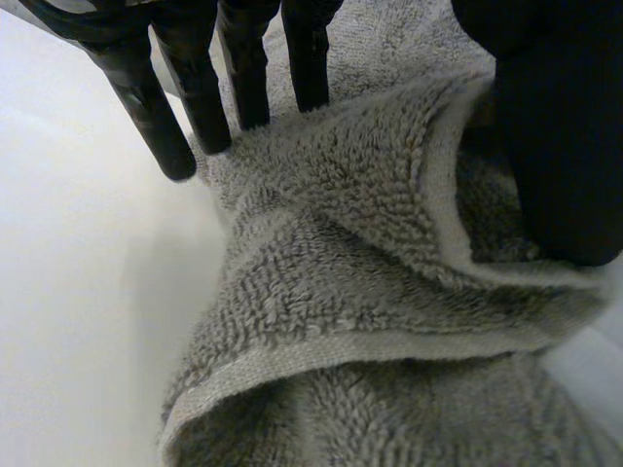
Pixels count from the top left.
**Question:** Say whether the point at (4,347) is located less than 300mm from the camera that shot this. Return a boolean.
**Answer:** True

